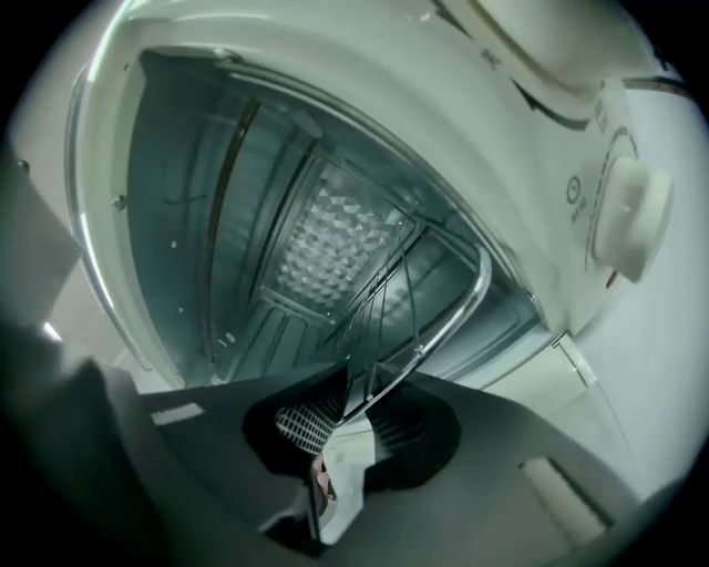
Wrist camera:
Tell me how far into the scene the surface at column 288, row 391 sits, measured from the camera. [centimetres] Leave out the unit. 5.7
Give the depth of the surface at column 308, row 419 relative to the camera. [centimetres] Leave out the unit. 6.7
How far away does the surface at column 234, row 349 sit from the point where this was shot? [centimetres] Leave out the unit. 22.3
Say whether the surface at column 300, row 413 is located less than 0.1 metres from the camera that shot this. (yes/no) yes
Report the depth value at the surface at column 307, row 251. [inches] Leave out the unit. 11.5
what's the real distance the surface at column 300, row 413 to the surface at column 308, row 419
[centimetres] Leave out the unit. 0.9
